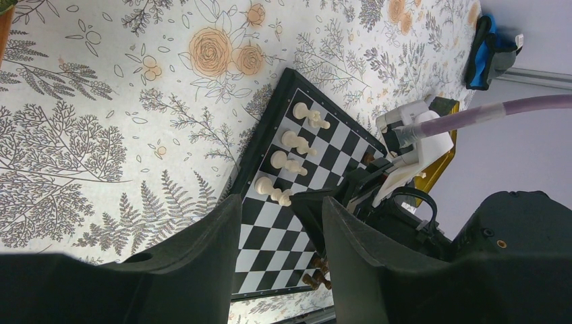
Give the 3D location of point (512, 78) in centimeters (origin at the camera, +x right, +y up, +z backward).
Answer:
(59.2, 22.8, -75.5)

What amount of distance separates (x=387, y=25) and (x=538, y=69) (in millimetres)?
589

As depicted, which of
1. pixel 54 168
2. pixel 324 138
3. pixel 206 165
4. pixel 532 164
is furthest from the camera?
pixel 532 164

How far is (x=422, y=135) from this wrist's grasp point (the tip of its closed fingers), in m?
0.10

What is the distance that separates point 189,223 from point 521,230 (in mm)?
265

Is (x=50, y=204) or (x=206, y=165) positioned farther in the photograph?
(x=206, y=165)

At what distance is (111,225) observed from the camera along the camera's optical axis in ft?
0.79

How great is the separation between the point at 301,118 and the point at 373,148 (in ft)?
0.63

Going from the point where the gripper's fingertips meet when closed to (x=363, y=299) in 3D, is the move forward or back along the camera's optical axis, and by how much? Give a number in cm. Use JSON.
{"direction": "back", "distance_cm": 7.6}

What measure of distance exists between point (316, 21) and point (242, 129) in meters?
0.14

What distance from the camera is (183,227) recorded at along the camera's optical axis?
29.0 centimetres

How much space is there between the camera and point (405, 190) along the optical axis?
24.2 centimetres

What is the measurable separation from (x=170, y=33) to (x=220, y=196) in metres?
0.16

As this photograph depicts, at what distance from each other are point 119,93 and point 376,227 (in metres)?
0.22

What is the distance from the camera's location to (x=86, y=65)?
18.9 centimetres

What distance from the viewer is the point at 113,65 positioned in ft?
0.65

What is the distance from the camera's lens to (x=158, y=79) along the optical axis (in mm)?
223

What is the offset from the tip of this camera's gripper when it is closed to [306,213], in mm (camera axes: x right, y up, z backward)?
(22, -31, -153)

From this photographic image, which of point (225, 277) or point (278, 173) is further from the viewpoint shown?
point (278, 173)

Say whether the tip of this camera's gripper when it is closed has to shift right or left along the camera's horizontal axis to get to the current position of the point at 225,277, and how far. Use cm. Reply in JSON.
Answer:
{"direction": "left", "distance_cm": 2.0}

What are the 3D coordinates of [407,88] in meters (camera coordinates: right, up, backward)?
(0.207, 0.133, -0.499)

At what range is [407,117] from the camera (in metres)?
0.19

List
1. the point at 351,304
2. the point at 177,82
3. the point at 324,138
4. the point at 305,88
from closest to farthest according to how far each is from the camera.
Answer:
the point at 351,304, the point at 177,82, the point at 305,88, the point at 324,138

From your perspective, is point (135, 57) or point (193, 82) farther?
point (193, 82)

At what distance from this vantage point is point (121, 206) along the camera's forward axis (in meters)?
0.24

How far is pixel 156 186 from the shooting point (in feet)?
0.84

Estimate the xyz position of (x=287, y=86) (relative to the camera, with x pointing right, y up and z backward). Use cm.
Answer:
(0.0, 8.0, -29.6)
